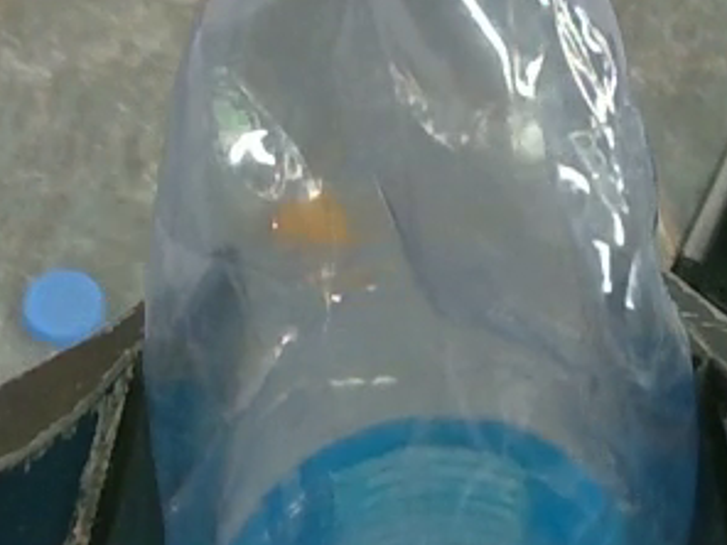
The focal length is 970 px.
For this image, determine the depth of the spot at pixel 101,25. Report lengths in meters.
0.517 meters
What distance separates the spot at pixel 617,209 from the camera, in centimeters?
8.8 centimeters
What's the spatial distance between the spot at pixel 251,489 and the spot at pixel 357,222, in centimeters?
2.6 centimeters
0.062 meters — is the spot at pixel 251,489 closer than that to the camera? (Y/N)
N
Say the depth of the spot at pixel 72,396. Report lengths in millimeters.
91 millimeters
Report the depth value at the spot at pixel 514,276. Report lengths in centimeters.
8.5 centimeters
